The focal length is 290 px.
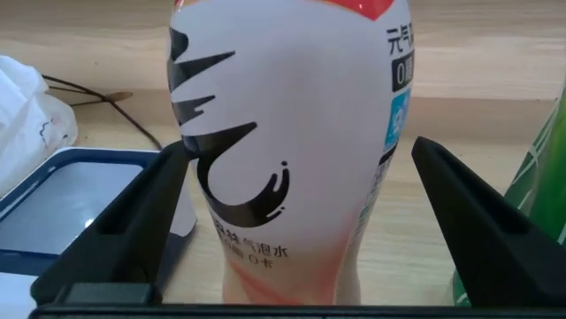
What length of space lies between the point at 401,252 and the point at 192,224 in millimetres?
159

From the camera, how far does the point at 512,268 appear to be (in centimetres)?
6.9

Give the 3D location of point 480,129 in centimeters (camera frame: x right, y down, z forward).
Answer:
(24.3, -3.6, 35.1)

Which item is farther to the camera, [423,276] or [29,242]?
[423,276]

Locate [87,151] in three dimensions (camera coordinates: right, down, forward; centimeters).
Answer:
(-14.0, -0.5, 20.8)

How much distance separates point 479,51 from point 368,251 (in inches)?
13.53

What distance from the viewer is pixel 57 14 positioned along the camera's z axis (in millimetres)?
475

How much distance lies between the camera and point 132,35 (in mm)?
478

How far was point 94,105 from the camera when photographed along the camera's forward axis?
46.5 cm

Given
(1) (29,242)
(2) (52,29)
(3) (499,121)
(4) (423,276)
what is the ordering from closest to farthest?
(1) (29,242) → (4) (423,276) → (3) (499,121) → (2) (52,29)

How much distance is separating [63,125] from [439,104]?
0.48 m

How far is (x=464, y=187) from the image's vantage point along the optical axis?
3.67 inches

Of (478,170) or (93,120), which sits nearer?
(478,170)

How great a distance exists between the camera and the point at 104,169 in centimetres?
19.8

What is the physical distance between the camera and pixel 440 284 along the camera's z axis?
0.19 m

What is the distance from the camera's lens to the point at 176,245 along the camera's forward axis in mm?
210

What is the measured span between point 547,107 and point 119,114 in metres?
0.61
